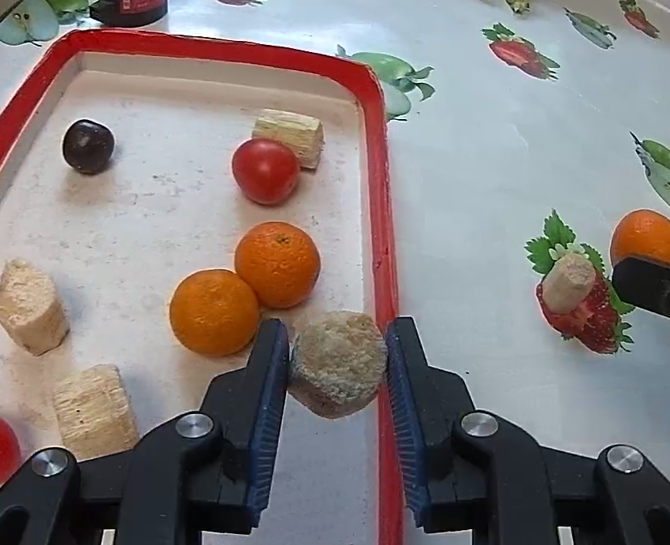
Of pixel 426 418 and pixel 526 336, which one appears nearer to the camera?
pixel 426 418

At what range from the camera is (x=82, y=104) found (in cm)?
25.6

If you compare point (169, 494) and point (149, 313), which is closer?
point (169, 494)

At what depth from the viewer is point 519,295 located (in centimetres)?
24.4

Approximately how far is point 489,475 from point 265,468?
3.9 cm

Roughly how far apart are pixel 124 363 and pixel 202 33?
0.831 ft

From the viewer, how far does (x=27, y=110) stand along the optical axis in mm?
224

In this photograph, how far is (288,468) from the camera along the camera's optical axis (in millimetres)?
176

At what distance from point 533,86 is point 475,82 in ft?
0.195

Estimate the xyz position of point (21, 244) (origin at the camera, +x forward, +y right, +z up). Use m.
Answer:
(0.200, -0.151, 0.009)

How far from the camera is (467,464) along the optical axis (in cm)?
7.9

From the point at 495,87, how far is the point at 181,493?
0.366 metres

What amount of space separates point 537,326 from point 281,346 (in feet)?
0.551

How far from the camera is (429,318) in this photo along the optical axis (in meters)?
0.227

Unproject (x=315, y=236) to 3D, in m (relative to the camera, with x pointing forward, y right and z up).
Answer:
(0.238, -0.009, 0.018)

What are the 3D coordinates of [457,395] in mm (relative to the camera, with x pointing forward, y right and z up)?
(94, 24, -25)

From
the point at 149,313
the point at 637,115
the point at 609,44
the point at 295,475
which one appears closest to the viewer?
the point at 295,475

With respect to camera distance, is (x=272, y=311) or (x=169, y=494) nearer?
(x=169, y=494)

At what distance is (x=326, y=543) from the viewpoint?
0.535 ft

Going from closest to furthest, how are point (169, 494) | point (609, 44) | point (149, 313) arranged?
point (169, 494) < point (149, 313) < point (609, 44)

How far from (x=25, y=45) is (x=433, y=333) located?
0.326 meters

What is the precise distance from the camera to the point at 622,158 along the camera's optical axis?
33.5 centimetres

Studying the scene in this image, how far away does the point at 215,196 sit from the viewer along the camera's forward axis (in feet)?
0.780
